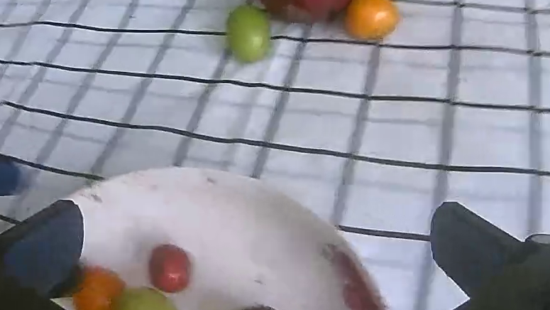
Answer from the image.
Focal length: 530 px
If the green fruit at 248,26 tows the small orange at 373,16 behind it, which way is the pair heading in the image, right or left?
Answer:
Left.
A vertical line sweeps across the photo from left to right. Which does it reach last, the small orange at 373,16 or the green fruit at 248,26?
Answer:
The small orange.
